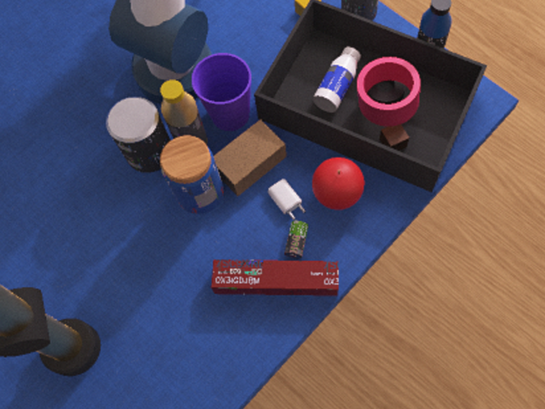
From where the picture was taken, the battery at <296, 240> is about 948 millimeters away.
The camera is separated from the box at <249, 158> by 981 millimeters.
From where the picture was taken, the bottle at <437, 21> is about 968 millimeters away.
